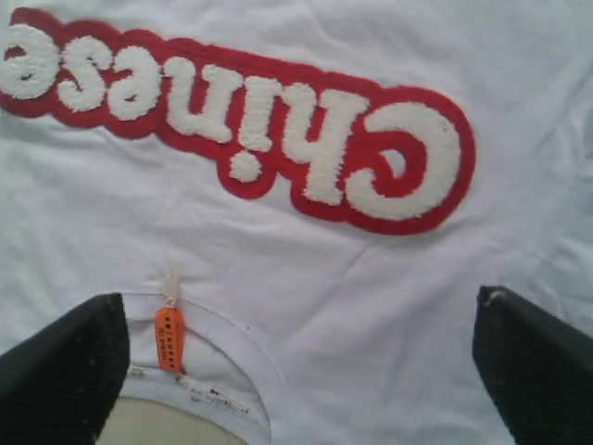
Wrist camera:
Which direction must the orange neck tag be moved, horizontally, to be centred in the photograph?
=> Right
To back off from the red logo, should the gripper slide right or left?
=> Right
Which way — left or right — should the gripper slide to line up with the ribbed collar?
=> Left
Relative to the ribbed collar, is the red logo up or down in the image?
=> Up
